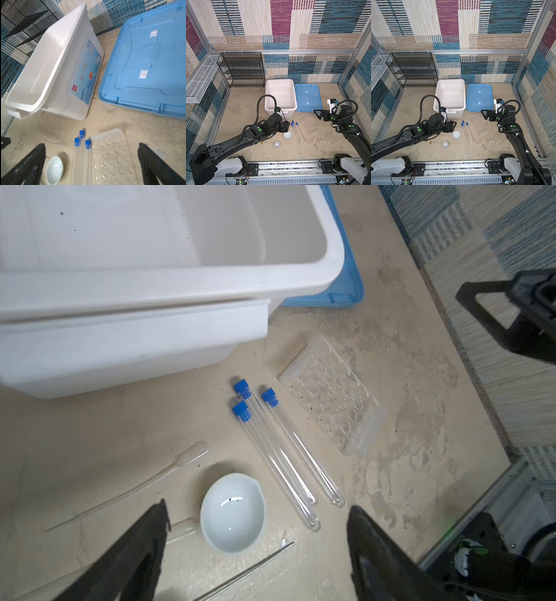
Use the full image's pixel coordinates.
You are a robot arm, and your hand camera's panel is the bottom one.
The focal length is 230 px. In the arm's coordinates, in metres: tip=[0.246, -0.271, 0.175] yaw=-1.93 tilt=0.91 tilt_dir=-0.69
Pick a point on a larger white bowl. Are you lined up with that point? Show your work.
Larger white bowl: at (232, 513)
Spot straight below the gripper: (191, 500)
Offset right in the image ≈ 0.040 m
Offset up in the image ≈ -0.011 m
Image right, in the arm's axes = (cos(yaw), sin(yaw)) = (cos(-1.93), sin(-1.93)) = (-0.352, -0.936)
Image up, in the arm's axes = (-sin(yaw), cos(yaw)) = (0.936, -0.352)
Move = offset right * image right + offset up * image up = 0.040 * (-0.352, -0.936) + (-0.011) * (0.936, -0.352) = (-0.024, -0.034) m
Target = tip + move = (0.246, -0.271) + (-0.024, -0.034) = (0.222, -0.305) m
Length of the move = sqrt((-0.024)^2 + (-0.034)^2) = 0.042 m
Lined up (within 0.02 m)? 0.042 >= 0.02, so no
